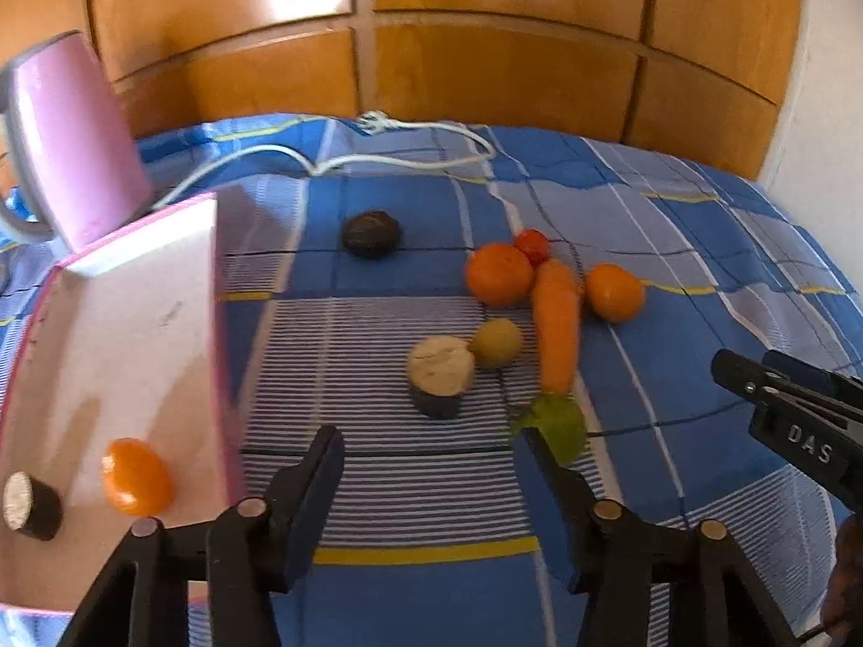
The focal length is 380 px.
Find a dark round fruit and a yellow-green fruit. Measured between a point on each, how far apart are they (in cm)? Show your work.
Dark round fruit: at (371, 234), depth ≈ 25.2 cm
Yellow-green fruit: at (496, 342), depth ≈ 18.9 cm
Difference in the image plane ≈ 10.3 cm
Depth difference = 25.2 − 18.9 = 6.3 cm
Distance = √(difference in the image plane² + depth difference²) = √(10.3² + 6.3²) = 12.1 cm
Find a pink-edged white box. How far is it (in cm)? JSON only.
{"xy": [123, 349], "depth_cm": 19.6}
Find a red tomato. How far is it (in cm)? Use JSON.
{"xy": [533, 245], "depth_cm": 24.9}
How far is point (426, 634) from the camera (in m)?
0.11
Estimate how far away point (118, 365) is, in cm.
18.7
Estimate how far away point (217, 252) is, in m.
0.23
